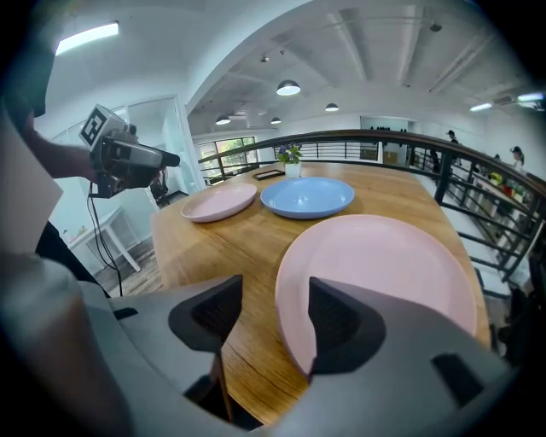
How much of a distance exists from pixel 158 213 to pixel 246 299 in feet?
1.994

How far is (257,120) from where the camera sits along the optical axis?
494.0 centimetres

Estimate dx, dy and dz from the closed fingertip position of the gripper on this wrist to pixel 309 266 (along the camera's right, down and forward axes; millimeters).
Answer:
(51, 12, 52)

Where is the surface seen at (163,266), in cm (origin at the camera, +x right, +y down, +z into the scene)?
(-22.5, 10.1, 20.2)

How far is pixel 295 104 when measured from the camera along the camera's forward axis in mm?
4586

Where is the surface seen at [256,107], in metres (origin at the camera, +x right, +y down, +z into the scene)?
(-0.815, -4.775, 4.601)

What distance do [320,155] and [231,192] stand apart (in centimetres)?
613.8

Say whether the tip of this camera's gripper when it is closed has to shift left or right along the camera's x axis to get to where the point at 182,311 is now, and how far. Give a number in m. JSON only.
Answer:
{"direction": "left", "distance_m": 0.036}

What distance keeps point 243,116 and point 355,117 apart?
454.6 centimetres

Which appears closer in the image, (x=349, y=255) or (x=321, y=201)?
(x=349, y=255)

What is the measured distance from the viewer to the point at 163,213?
0.457m

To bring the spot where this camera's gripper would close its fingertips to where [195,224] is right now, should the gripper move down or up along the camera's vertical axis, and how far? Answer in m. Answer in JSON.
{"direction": "up", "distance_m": 0.030}

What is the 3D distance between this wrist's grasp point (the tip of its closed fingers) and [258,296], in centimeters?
6.3

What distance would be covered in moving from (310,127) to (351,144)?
6.442 feet

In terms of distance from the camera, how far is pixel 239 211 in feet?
1.087

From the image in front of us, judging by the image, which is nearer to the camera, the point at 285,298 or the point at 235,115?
the point at 285,298

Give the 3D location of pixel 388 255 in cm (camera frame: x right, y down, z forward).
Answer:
(16.7, 5.7, 14.9)

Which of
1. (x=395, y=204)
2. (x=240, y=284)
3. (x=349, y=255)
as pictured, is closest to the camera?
(x=240, y=284)

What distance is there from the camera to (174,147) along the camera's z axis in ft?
8.051

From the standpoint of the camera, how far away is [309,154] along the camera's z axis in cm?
560.8

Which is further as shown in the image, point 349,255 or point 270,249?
point 270,249

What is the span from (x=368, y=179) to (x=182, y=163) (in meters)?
3.401

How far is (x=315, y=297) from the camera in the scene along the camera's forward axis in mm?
77

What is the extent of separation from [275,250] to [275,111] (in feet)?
23.083

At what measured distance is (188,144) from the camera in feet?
6.710

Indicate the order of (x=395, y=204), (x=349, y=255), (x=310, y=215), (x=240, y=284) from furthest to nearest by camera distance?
1. (x=395, y=204)
2. (x=310, y=215)
3. (x=349, y=255)
4. (x=240, y=284)

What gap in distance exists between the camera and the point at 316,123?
472.9 centimetres
